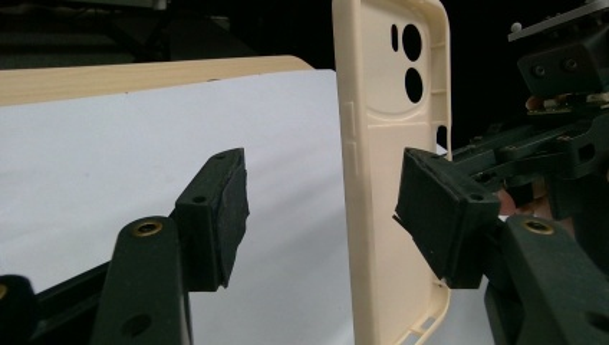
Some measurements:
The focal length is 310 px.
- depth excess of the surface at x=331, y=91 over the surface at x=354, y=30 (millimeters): 430
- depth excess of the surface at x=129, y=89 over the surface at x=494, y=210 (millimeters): 317
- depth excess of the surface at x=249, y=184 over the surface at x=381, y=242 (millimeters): 171
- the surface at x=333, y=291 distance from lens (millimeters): 256
